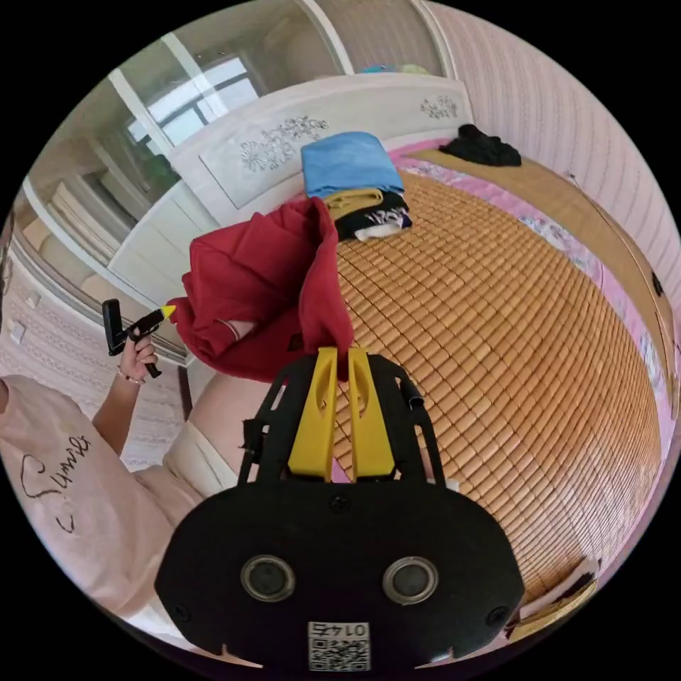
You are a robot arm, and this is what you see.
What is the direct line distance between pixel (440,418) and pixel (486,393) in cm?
Straight line: 10 centimeters.
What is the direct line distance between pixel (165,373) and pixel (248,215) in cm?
Straight line: 126 centimeters.
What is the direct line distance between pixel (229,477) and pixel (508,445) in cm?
Straight line: 53 centimeters.
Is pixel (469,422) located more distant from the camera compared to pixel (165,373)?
Nope.
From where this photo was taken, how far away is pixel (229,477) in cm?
Its depth is about 31 centimeters.
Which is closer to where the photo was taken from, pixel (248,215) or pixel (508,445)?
Looks like pixel (508,445).
